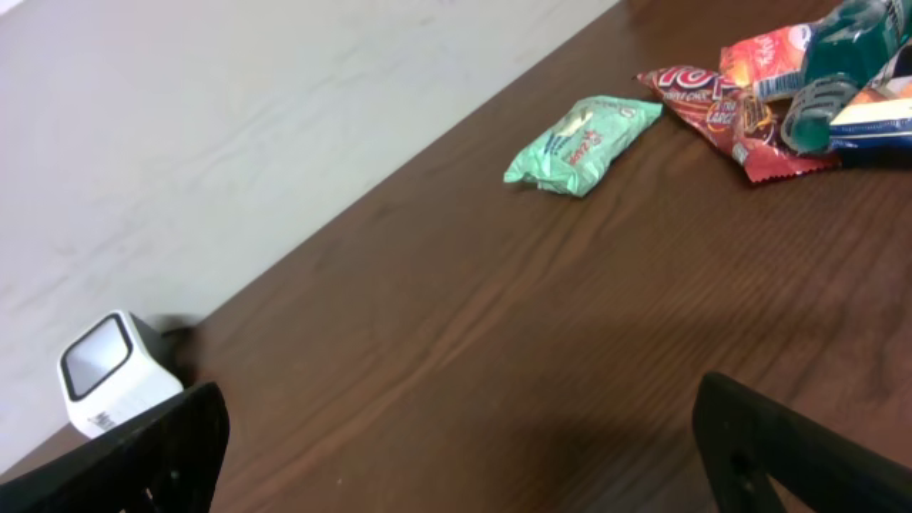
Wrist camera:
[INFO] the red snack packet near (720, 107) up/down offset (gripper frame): Up: 2.9 cm
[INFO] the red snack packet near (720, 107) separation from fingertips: 35.3 cm
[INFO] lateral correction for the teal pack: Right: 8.9 cm
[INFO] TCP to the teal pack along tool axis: 30.7 cm
